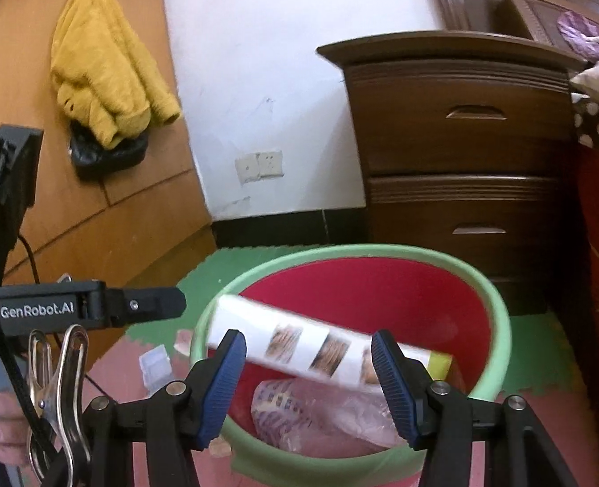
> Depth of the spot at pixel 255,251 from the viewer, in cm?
100.9
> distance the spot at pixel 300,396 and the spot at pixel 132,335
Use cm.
66.3
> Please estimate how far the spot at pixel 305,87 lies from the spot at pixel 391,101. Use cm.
47.2
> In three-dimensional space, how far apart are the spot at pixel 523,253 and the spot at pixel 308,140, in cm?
66.4
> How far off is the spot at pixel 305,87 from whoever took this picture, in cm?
73.5
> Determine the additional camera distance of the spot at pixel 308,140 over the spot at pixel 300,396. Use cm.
58.0
